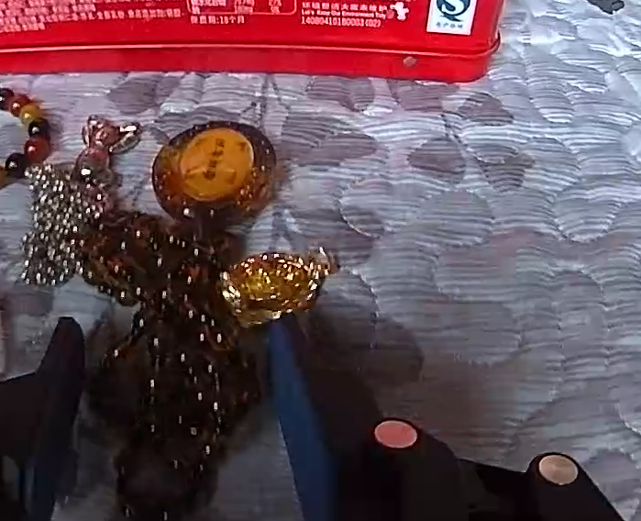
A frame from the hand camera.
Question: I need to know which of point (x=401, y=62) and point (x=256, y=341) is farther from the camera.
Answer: point (x=401, y=62)

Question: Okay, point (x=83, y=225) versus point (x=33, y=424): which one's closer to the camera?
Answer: point (x=33, y=424)

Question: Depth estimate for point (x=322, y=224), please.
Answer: ~15.0 cm

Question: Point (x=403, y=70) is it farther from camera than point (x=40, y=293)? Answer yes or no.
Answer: yes

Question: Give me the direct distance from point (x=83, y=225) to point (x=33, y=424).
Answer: ~8.0 cm

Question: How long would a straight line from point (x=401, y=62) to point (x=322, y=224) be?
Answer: ~6.9 cm

